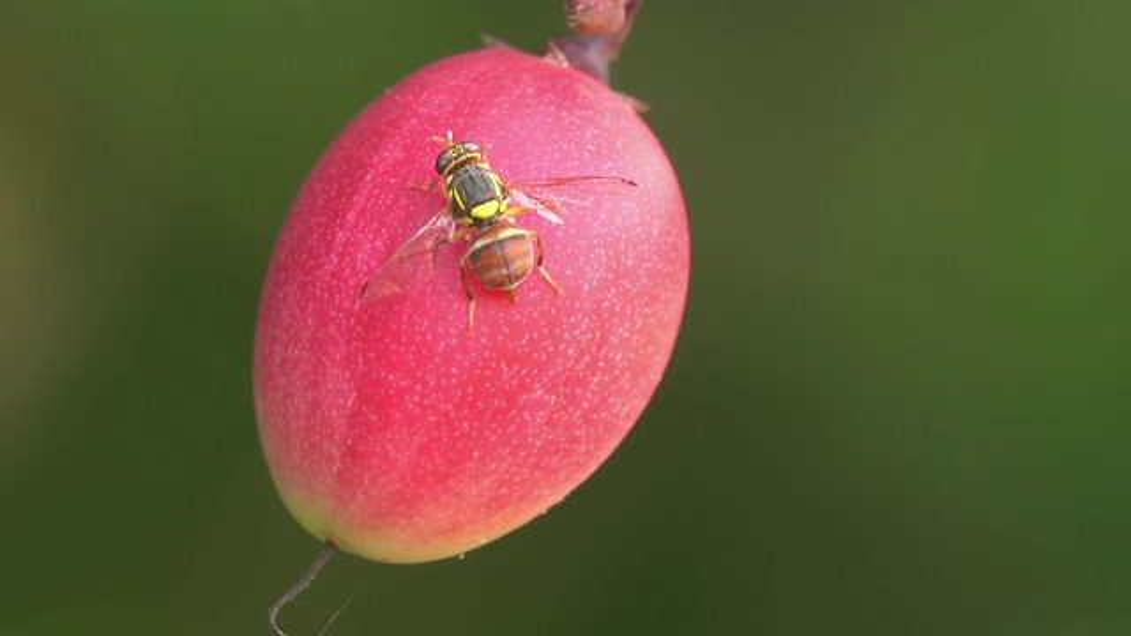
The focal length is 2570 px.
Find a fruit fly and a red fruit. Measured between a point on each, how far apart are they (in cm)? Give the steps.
Fruit fly: pixel (485, 227), depth ≈ 10.5 cm
Red fruit: pixel (410, 355), depth ≈ 10.7 cm
Offset in the image plane ≈ 0.6 cm
Depth offset = 10.7 - 10.5 = 0.2 cm
Straight-line distance = √(offset in the image plane² + depth offset²) = √(0.6² + 0.2²) = 0.6 cm
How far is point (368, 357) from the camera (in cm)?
10.7
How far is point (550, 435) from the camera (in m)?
0.109
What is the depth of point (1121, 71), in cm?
13.7
